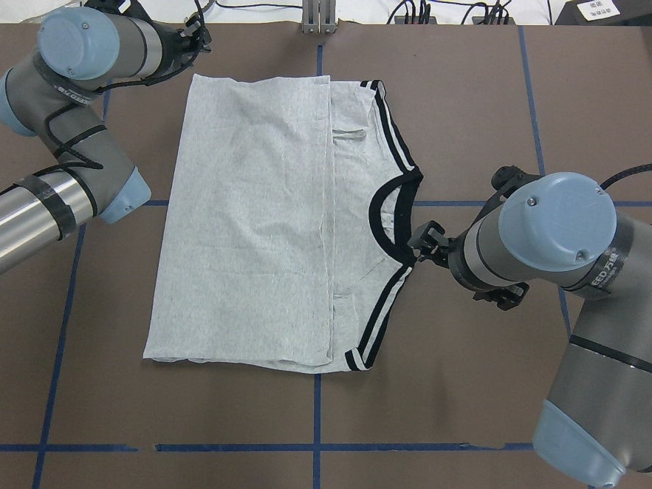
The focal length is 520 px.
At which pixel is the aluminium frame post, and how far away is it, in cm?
(317, 16), 99.2 cm
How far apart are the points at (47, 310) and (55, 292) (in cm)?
3.0
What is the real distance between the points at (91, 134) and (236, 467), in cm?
49.5
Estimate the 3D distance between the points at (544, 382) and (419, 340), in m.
0.198
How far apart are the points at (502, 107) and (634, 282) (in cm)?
64.7
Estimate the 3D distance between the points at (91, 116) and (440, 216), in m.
0.557
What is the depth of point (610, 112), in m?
0.975
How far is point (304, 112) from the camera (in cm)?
94.9
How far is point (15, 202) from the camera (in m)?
0.585
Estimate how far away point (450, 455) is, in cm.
75.7
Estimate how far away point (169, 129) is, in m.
0.946
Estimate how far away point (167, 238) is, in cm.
86.3
